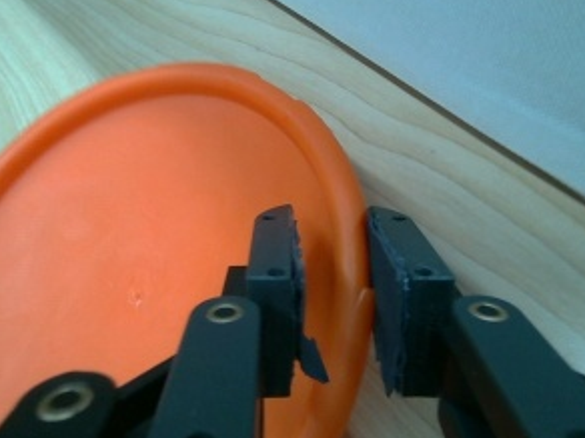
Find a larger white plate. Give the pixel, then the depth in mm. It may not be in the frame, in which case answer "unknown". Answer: unknown
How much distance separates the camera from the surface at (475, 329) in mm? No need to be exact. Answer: Maybe 64 mm.
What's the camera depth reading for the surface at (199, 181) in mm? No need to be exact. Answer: 142 mm, roughly.
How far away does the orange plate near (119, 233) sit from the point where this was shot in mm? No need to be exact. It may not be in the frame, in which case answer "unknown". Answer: That's 142 mm.
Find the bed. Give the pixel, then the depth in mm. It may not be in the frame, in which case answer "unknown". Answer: unknown
